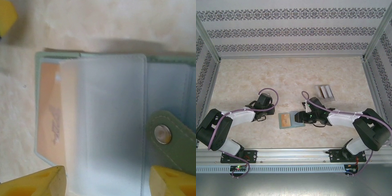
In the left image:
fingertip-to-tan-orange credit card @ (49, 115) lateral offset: 5.4 cm to the left
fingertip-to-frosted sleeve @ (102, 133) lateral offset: 0.3 cm to the left
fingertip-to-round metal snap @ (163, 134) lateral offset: 2.8 cm to the right
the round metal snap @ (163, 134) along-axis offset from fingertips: 0.6 cm
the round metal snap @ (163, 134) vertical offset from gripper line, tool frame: 2.1 cm up
